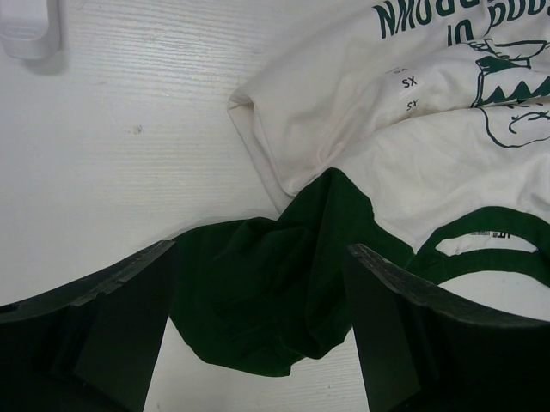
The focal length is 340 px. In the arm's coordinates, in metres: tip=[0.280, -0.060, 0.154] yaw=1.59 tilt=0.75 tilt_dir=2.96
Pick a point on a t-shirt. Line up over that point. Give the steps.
T-shirt: pixel (396, 132)
Going straight down, the gripper lands at: (235, 206)
Offset right in the picture ~ 0.113 m
Offset up in the picture ~ 0.060 m
Picture right, in the arm's axes = (cos(yaw), sin(yaw)) = (cos(1.59), sin(1.59)) = (-0.019, 1.000)
Picture up, in the arm's axes = (-sin(yaw), cos(yaw)) = (-1.000, -0.019)
Move = offset right * picture right + offset up * picture up = 0.113 * (-0.019, 1.000) + 0.060 * (-1.000, -0.019) = (-0.062, 0.112) m
New position = tip + move = (0.280, -0.060) + (-0.062, 0.112) = (0.218, 0.052) m
Length of the move = sqrt((-0.062)**2 + 0.112**2) = 0.128 m
Already lined up (within 0.02 m)? 0.128 >= 0.02, so no
